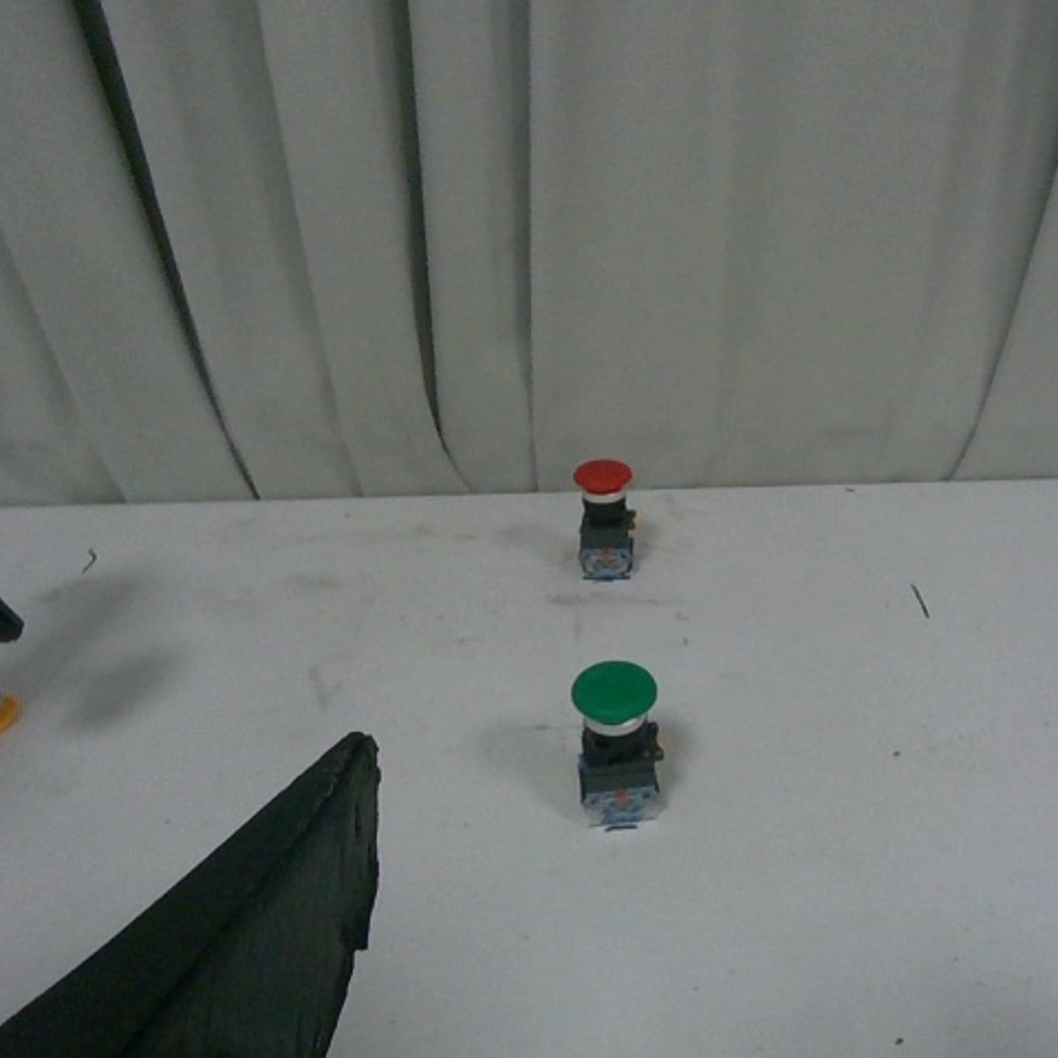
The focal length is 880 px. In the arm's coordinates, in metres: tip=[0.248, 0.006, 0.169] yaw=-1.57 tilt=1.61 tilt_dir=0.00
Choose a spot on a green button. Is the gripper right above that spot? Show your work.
Green button: pixel (613, 693)
Where the gripper would land: below the picture
Gap right in the picture ≈ -0.021 m
Gap up in the picture ≈ 0.239 m
Picture right, in the arm's axes = (cos(yaw), sin(yaw)) = (cos(-1.57), sin(-1.57)) = (0.001, -1.000)
Picture up, in the arm's axes = (-sin(yaw), cos(yaw)) = (1.000, 0.001)
Move = gap right × picture right + gap up × picture up = -0.021 × (0.001, -1.000) + 0.239 × (1.000, 0.001) = (0.239, 0.021) m
Target = tip + move = (0.248, 0.006) + (0.239, 0.021) = (0.487, 0.027) m
Length of the move = √(0.239² + 0.021²) = 0.240 m
Lined up (within 0.02 m)? 0.240 ≥ 0.02, so no
